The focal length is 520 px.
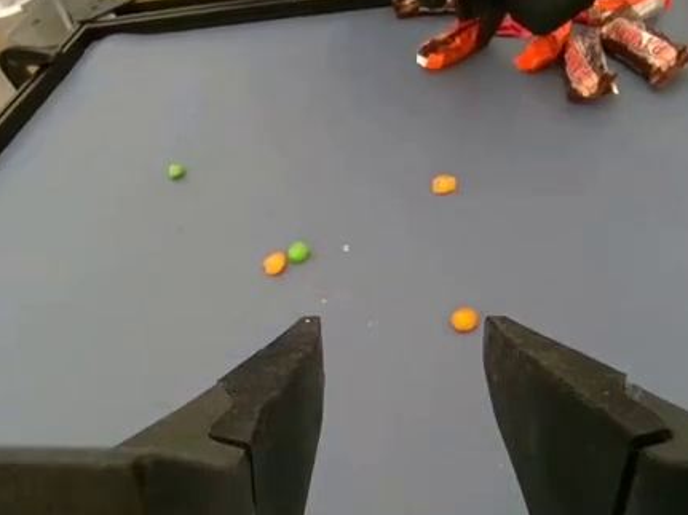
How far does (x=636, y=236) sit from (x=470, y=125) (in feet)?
0.516

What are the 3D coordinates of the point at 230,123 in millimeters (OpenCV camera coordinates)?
(-105, -125, 483)

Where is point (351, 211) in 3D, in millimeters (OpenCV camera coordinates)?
(6, -34, 380)

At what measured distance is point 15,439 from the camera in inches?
12.39

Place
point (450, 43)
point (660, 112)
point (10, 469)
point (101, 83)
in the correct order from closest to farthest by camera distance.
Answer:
point (10, 469)
point (660, 112)
point (450, 43)
point (101, 83)

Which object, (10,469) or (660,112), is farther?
(660,112)

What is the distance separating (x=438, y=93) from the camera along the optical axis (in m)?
0.450

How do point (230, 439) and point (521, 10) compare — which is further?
point (521, 10)

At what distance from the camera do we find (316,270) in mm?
351

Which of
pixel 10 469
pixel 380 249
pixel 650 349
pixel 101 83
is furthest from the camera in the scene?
pixel 101 83

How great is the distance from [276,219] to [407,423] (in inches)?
7.33

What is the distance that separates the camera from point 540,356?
83 millimetres

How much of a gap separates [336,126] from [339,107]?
1.11 inches

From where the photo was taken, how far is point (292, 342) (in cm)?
9.2

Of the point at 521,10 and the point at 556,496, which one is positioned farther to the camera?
the point at 521,10

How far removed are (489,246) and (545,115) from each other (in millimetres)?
142

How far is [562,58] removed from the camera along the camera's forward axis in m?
0.438

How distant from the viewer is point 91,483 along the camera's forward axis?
35mm

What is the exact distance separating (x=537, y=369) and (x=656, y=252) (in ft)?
0.913

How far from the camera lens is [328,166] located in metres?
0.417

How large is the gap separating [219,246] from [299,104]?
17.3 centimetres

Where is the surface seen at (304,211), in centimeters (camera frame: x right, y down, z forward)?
(-3.0, -3.5, 39.0)

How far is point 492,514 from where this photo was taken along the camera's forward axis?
9.33 inches
